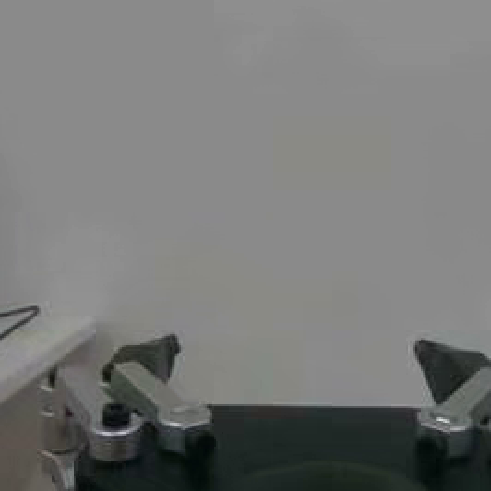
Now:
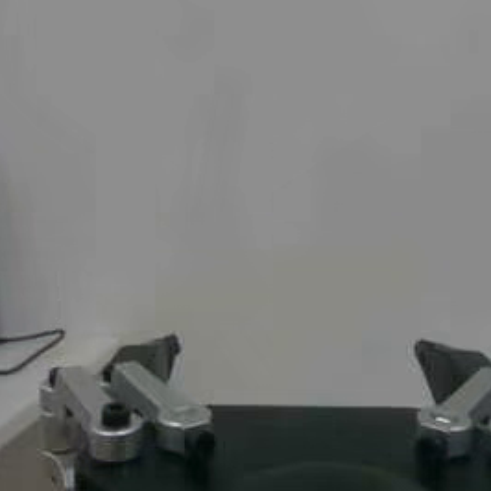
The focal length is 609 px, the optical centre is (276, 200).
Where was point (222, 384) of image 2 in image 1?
[204, 359]
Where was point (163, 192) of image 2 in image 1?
[139, 162]
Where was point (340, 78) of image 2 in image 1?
[322, 40]
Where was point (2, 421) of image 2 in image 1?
out of view
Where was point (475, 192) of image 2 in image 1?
[461, 157]
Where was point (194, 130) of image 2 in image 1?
[171, 96]
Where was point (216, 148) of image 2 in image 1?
[194, 115]
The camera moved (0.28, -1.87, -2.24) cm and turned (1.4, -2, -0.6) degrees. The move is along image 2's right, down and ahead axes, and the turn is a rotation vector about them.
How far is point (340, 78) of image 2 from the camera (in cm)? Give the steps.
In image 1: (322, 40)
Lens distortion: small
Without the rotation = (322, 40) rotated by (-1.4, 2, 0.6) degrees = (345, 56)
Parallax in y = 56 - 78 = -22 px
Pixels from centre = 56 - 200 = -144 px
Depth = (focal length * move down - pixels from centre * move ahead) / parallax = (609 * (-1.87) - (-144) * (-2.24)) / (-22) = (-1138.83 - 322.56) / (-22) = -1461.39 / (-22) = 66.4 cm
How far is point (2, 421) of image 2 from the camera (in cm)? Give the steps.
In image 1: out of view, so can't triangulate
Depth by eye ≈ 47.8 cm
